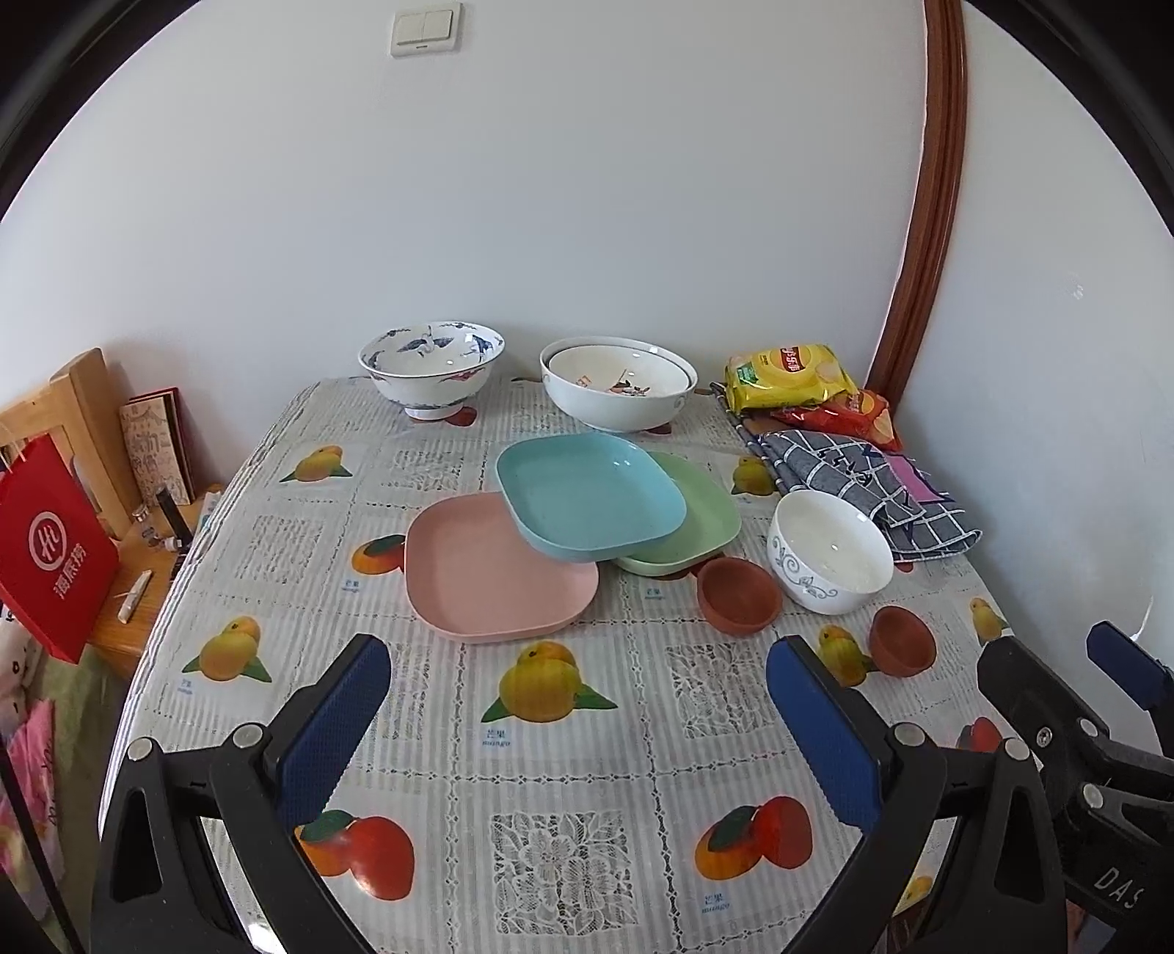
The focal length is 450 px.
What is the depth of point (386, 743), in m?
0.240
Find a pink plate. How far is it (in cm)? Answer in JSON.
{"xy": [492, 569], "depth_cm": 35.2}
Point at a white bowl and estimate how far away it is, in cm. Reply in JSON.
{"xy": [830, 551], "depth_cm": 38.0}
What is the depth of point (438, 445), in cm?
48.6
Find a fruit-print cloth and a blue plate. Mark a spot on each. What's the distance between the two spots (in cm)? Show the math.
Fruit-print cloth: at (558, 734), depth ~ 26.2 cm
Blue plate: at (591, 500), depth ~ 38.5 cm
Difference in the image plane ~ 15.3 cm
Depth difference = 38.5 - 26.2 = 12.3 cm
Distance = sqrt(difference in the image plane**2 + depth difference**2) = sqrt(15.3**2 + 12.3**2) = 19.6 cm
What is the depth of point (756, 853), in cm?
20.4
